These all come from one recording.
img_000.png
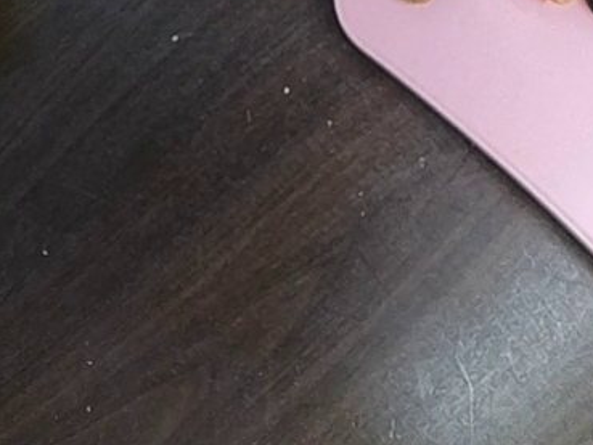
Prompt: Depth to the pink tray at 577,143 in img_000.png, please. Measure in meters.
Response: Around 0.261 m.

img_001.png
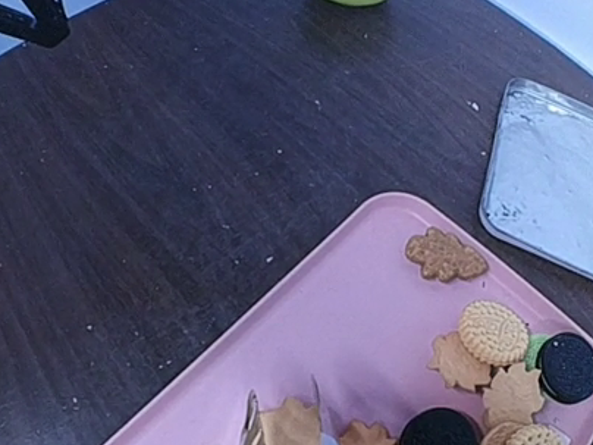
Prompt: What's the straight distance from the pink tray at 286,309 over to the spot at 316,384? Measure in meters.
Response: Around 0.051 m.

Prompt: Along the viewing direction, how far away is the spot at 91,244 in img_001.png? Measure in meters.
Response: Around 0.327 m.

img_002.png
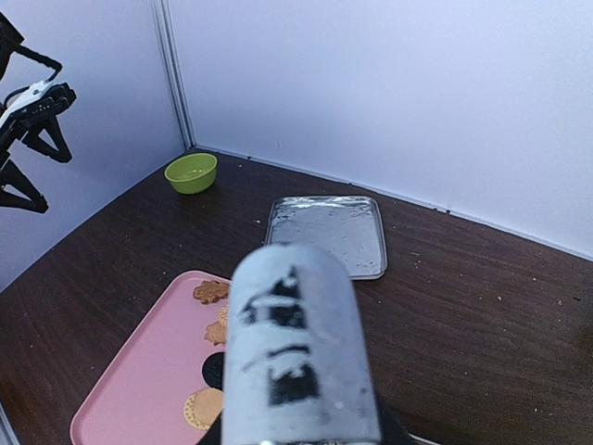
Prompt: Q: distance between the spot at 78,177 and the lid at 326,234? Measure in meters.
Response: Around 0.566 m.

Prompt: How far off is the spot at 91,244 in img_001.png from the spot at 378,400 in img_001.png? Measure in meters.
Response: Around 0.217 m.

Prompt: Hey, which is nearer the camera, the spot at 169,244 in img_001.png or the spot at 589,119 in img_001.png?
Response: The spot at 169,244 in img_001.png.

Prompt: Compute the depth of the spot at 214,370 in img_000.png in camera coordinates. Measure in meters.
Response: Around 0.262 m.

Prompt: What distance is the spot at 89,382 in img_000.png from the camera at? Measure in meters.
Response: Around 0.261 m.

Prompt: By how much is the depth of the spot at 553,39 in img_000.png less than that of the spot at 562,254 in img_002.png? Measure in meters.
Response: 0.167 m.

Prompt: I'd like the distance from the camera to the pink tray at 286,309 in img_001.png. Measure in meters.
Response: Around 0.308 m.

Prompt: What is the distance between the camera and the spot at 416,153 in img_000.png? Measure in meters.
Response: Around 0.263 m.

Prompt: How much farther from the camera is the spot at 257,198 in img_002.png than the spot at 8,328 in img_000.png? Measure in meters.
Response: 0.343 m.

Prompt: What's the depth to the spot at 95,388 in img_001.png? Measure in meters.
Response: Around 0.275 m.

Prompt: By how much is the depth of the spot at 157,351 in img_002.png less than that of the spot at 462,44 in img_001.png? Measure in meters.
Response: 0.120 m.

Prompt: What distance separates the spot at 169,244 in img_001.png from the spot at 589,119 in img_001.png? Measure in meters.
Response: Around 0.397 m.

